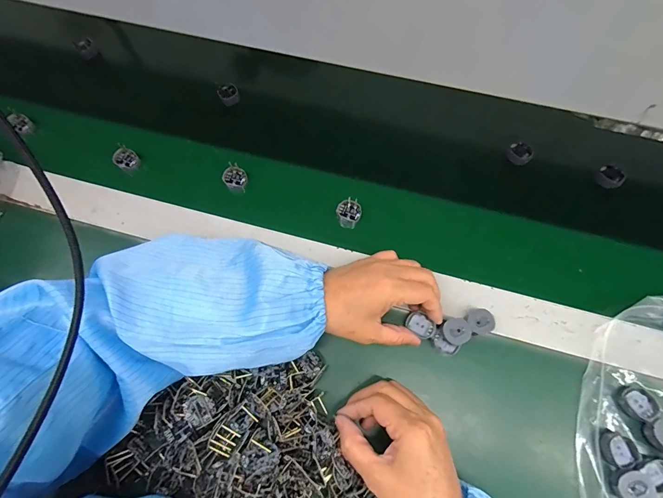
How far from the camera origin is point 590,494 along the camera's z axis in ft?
1.039

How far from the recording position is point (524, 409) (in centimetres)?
34.9

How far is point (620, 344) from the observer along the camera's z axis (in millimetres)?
355

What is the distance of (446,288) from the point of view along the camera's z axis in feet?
1.259

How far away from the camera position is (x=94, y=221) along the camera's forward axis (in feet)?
1.358

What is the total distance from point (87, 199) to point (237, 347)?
11.37 inches

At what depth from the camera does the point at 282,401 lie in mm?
312

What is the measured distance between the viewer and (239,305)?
30.4cm

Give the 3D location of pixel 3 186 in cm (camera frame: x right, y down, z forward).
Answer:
(-40.7, -7.7, 43.1)

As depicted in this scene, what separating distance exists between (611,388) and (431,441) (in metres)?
0.212

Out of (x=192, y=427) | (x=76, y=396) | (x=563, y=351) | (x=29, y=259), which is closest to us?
(x=76, y=396)

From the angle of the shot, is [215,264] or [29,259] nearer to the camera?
[215,264]

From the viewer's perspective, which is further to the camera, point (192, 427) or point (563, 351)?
point (563, 351)

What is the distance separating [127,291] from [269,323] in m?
0.128

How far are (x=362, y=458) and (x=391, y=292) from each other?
13.7 centimetres

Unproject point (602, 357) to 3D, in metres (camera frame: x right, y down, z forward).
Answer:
(0.272, 0.108, 0.350)

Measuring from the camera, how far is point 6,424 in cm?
21.6

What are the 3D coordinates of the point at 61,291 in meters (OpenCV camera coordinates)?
(-0.231, 0.036, 0.298)

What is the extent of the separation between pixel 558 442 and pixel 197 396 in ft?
1.135

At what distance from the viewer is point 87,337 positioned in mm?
273

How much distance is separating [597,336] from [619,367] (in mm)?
34

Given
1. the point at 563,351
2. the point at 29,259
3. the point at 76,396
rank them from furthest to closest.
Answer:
the point at 29,259
the point at 563,351
the point at 76,396

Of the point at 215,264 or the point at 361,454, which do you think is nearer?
the point at 361,454
